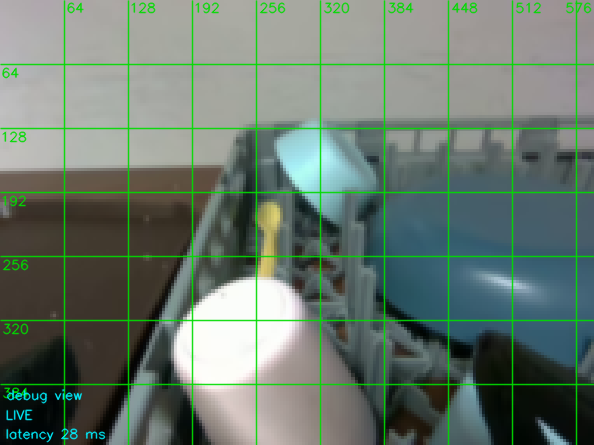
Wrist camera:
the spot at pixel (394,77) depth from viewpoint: 55.4 cm.
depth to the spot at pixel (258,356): 14.0 cm.
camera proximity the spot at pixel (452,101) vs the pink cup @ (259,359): The pink cup @ (259,359).
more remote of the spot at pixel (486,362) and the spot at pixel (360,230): The spot at pixel (360,230).
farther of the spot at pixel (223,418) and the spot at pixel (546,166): The spot at pixel (546,166).
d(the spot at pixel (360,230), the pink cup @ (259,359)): 16.0 cm.
